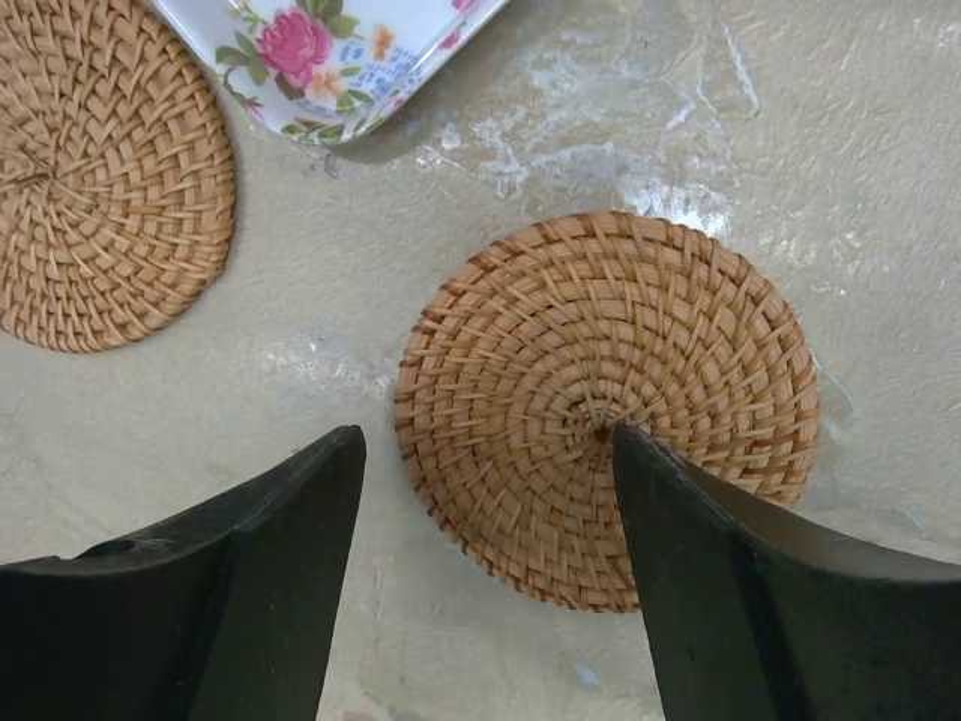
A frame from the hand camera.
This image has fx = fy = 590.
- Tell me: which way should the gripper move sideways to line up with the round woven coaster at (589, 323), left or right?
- right
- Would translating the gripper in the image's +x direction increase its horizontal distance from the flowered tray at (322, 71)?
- yes
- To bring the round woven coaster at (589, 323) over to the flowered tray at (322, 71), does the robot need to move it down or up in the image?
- up
